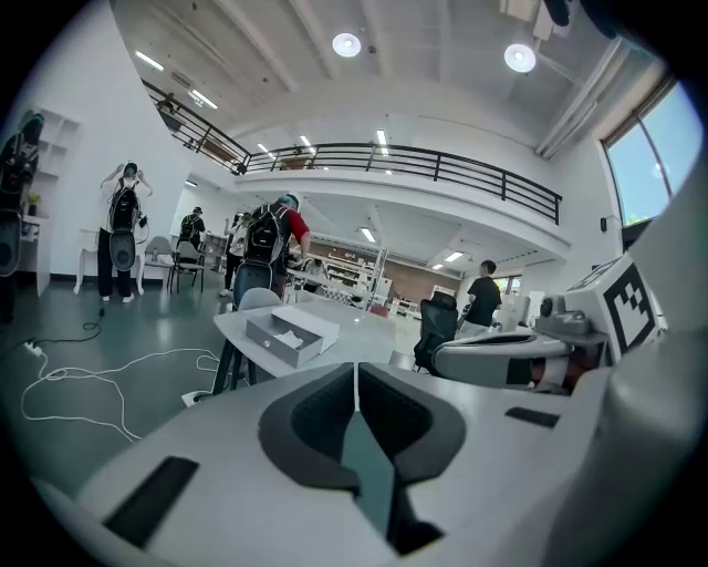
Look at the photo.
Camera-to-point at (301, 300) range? Approximately 1.22 m
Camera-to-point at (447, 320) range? Approximately 1.66 m
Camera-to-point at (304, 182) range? Approximately 3.01 m
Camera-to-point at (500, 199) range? Approximately 1.97 m
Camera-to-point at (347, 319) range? Approximately 1.08 m
